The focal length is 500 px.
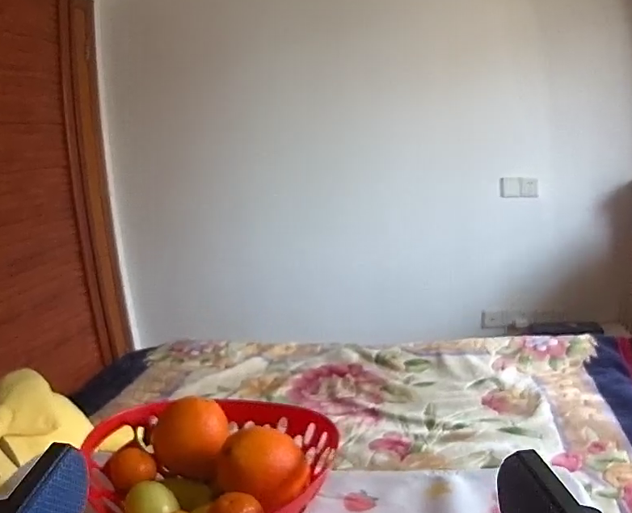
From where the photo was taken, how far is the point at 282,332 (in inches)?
94.78

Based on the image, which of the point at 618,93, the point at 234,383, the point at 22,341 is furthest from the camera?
the point at 618,93

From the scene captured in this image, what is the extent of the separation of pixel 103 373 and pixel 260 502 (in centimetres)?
115.0

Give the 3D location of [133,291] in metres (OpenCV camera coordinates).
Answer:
(-0.965, 0.174, 2.520)

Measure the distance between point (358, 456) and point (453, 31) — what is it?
5.858 feet

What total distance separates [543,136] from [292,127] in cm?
111.1

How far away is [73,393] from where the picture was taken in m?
1.217

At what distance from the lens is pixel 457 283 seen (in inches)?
86.20

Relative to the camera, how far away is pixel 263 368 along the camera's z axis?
1444 millimetres

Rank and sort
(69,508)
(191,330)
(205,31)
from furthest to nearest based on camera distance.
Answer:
(191,330)
(205,31)
(69,508)

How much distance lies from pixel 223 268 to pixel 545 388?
5.373 ft

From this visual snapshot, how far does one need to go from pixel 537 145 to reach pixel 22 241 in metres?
1.970

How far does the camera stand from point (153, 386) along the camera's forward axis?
4.212ft

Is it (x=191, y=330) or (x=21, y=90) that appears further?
(x=191, y=330)

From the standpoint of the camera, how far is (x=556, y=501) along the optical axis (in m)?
0.082

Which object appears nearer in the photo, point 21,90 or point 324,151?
point 21,90

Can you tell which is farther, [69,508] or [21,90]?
[21,90]

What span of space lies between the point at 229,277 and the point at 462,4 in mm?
1685

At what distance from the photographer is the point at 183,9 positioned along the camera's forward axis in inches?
84.86

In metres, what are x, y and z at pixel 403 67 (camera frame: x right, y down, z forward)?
(0.383, -0.825, 2.038)

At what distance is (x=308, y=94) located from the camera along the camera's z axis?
2.142 meters

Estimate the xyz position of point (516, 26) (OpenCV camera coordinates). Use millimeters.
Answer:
(875, -1022, 1895)

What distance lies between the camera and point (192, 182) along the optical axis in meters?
2.329
